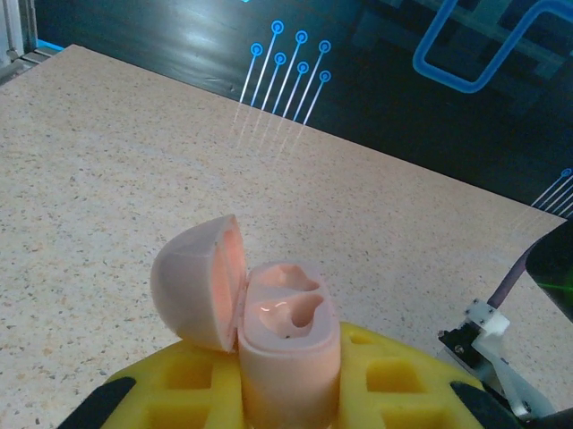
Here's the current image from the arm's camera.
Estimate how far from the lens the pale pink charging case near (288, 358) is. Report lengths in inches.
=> 2.3in.
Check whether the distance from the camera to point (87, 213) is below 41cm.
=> Yes.
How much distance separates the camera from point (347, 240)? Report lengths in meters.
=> 0.403m.
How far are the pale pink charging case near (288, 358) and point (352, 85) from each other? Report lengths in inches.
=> 21.6in.
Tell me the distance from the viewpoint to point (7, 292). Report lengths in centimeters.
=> 23.1cm.
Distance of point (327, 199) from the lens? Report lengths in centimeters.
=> 44.8cm.
